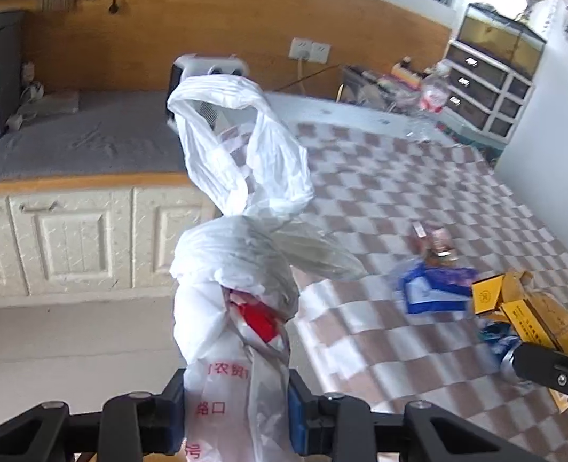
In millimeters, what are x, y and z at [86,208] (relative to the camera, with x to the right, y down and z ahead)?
(-519, -73, 965)

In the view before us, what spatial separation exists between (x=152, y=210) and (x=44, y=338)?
527 mm

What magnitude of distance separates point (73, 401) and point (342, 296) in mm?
887

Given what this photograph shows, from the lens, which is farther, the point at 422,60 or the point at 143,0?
the point at 422,60

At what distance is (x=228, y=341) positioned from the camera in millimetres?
125

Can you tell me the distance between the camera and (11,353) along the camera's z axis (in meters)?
0.946

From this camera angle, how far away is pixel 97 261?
1.093 metres

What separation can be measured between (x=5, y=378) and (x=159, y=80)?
1.148 m

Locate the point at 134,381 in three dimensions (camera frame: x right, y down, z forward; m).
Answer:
(-0.422, 0.421, 1.015)

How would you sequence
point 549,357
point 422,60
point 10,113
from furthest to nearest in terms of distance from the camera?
point 422,60
point 10,113
point 549,357

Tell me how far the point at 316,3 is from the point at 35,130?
3.665ft

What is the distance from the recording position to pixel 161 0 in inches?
46.56

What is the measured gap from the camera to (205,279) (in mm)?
131

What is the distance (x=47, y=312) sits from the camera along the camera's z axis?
1.105 m

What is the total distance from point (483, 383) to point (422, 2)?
1.720 m

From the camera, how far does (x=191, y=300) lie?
13.0cm

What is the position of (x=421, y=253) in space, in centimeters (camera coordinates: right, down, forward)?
(18.7, 2.7, 51.9)

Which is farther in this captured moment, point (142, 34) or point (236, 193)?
point (142, 34)

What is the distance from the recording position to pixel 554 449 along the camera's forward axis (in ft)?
1.035

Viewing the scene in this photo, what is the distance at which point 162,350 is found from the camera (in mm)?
1126

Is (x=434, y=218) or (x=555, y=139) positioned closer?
(x=434, y=218)

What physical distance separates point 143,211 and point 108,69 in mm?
629

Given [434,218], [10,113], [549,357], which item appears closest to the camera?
[549,357]
